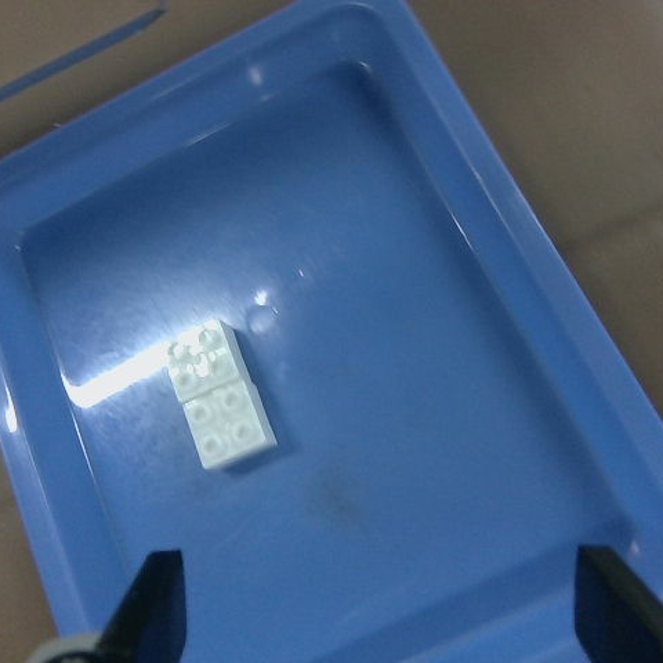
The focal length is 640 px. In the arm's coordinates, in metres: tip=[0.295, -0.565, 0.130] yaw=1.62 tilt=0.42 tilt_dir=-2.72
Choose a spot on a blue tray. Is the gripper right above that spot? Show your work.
Blue tray: pixel (303, 187)
Where the gripper would land: (406, 541)
Gap right in the image ≈ -0.043 m
Gap up in the image ≈ 0.176 m
Image right, in the arm's axes = (cos(yaw), sin(yaw)) = (cos(1.62), sin(1.62)) = (-0.049, 0.999)
Image up, in the arm's axes = (-sin(yaw), cos(yaw)) = (-0.999, -0.049)
Move = gap right * image right + gap up * image up = -0.043 * (-0.049, 0.999) + 0.176 * (-0.999, -0.049) = (-0.174, -0.052) m
Goal = tip + move = (0.295, -0.565) + (-0.174, -0.052) = (0.121, -0.617) m
Distance to move = sqrt((-0.174)^2 + (-0.052)^2) = 0.182 m
Lined up (within 0.02 m)? 0.182 >= 0.02, so no
